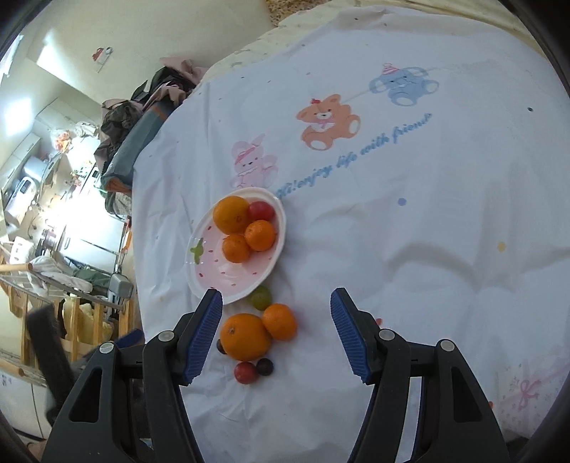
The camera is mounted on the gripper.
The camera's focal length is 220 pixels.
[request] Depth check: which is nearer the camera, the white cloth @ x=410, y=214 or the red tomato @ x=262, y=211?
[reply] The white cloth sits closer.
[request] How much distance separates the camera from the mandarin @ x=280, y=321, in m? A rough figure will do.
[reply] It's about 0.23m away.
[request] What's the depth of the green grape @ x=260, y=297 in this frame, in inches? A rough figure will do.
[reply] Maybe 11in.
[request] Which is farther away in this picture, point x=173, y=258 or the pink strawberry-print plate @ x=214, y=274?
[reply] Point x=173, y=258 is farther.
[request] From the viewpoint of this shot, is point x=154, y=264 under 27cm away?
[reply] No.
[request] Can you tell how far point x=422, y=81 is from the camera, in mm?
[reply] About 234mm from the camera.
